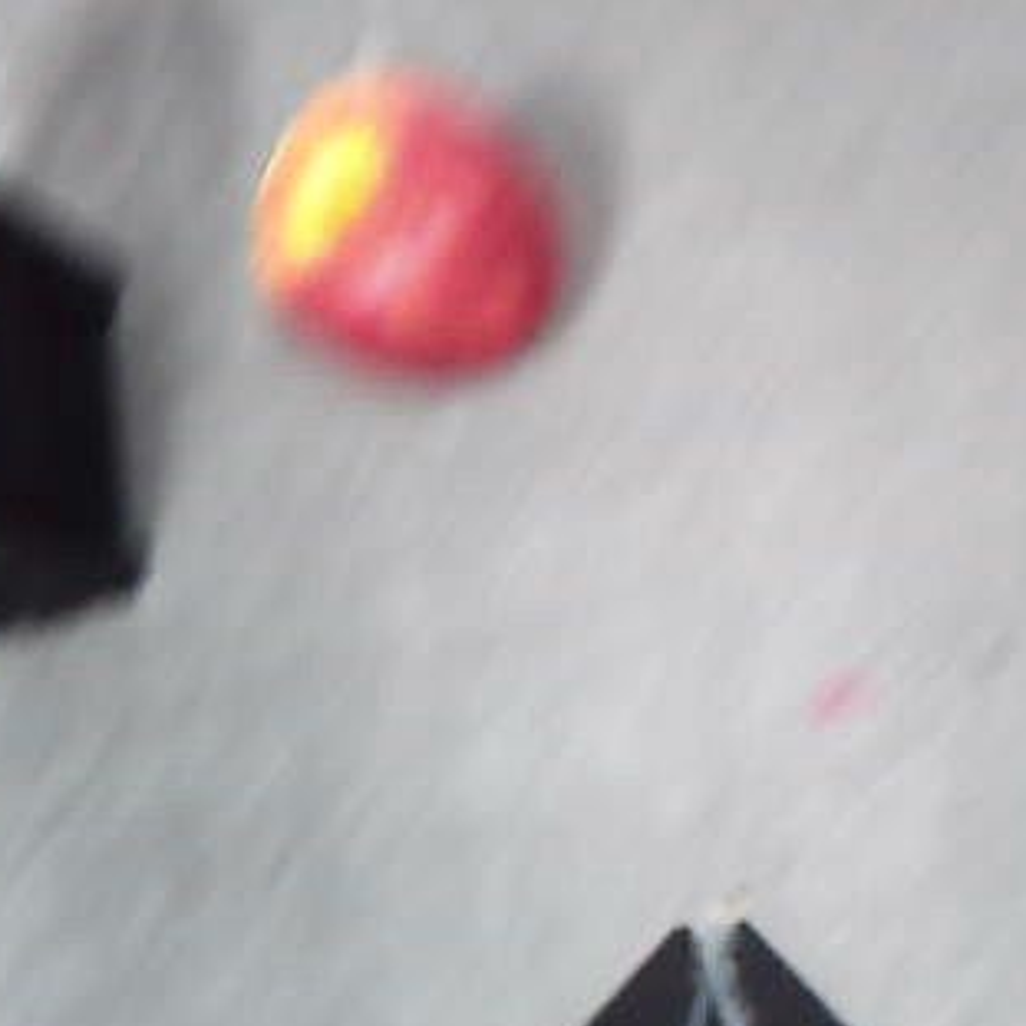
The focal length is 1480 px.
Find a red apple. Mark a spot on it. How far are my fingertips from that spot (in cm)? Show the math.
Where the fingertips would meet: at (717, 962), depth ≈ 13.4 cm
Red apple: at (404, 219), depth ≈ 35.8 cm
Forward = object depth - fingertip depth = 35.8 - 13.4 = 22.4 cm
Right of the fingertips ≈ -7.5 cm
Down from the fingertips ≈ -13.5 cm
Straight-line distance = √(forward² + right² + down²) = √(22.4² + (-7.5)² + (-13.5)²) = 27.2 cm
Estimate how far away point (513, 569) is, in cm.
39.1
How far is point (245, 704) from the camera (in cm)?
41.4
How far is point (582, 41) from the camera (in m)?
0.43
